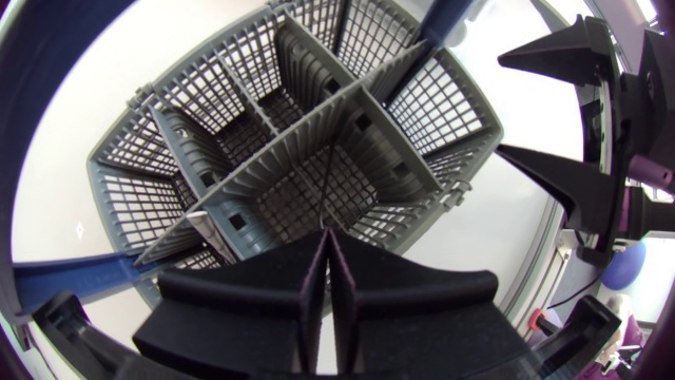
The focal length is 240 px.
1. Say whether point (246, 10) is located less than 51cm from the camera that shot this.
yes
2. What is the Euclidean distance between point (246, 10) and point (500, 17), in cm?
about 44cm
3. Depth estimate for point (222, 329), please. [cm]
about 3cm
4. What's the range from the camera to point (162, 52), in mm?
about 222mm
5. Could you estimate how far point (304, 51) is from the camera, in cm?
about 14cm
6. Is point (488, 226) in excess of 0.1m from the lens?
yes
